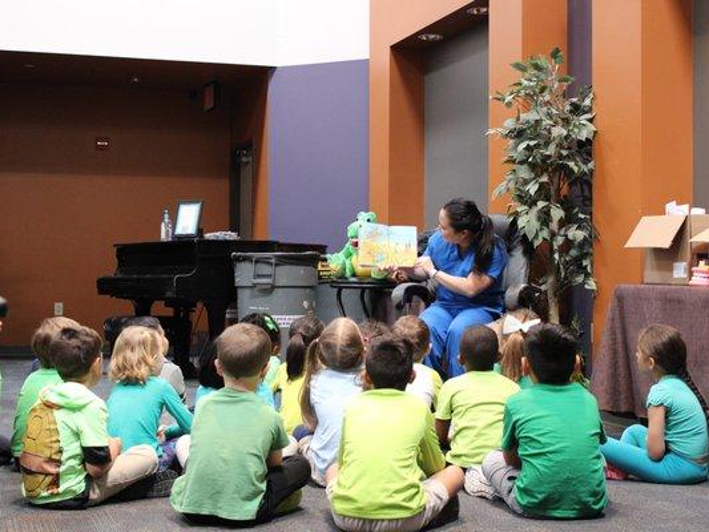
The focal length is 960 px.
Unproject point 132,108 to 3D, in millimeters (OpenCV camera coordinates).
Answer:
(-2341, -1661, 10112)

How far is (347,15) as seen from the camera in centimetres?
856

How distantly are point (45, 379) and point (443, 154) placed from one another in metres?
4.63

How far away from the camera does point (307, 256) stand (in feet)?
21.1

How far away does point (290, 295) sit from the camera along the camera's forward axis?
6368 millimetres

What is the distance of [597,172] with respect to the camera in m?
5.11

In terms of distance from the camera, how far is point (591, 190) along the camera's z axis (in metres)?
5.21

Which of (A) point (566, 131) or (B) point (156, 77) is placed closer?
(A) point (566, 131)

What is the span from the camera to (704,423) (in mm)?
3412

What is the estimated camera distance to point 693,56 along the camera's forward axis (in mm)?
4973

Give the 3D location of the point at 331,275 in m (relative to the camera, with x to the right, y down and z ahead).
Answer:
(-0.16, 0.07, 6.70)

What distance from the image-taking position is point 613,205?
4.98 metres

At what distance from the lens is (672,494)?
3377 millimetres

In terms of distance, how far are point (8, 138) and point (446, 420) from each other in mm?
7643

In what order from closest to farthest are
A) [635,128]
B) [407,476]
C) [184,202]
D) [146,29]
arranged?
[407,476] < [635,128] < [184,202] < [146,29]

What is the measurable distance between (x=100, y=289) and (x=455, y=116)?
9.67 feet

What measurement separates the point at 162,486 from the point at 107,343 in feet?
22.4

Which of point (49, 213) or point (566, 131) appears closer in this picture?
point (566, 131)

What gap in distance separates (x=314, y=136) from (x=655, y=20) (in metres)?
4.33

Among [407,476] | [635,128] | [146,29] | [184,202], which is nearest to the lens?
[407,476]

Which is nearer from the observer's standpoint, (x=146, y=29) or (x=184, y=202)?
(x=184, y=202)

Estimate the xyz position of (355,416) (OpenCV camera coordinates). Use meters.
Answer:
(0.00, 0.43, 2.73)

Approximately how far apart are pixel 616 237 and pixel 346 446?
2.70 metres
